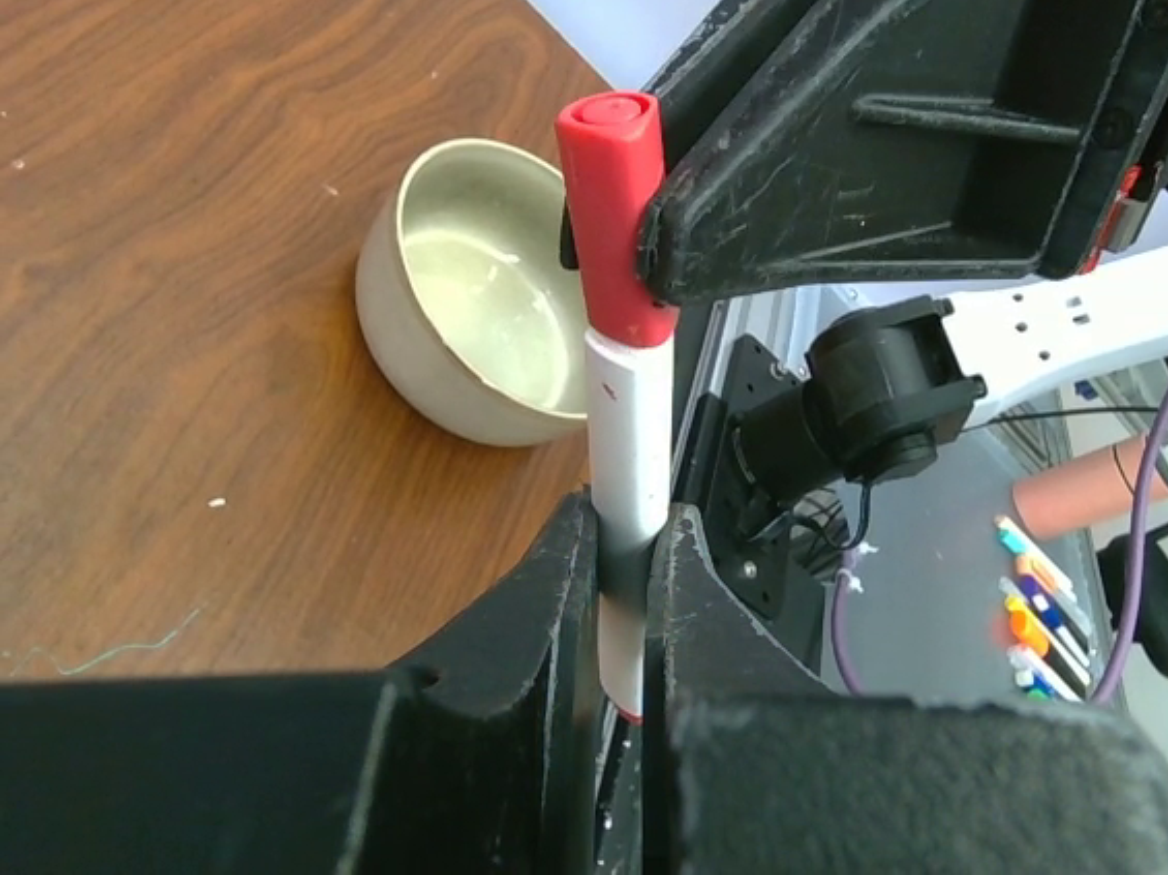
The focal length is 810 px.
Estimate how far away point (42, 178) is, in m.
0.288
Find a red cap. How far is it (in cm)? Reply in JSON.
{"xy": [608, 135], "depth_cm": 9.1}
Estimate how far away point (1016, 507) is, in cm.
80.5
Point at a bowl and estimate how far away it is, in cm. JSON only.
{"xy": [470, 307], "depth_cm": 40.3}
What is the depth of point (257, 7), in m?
0.395
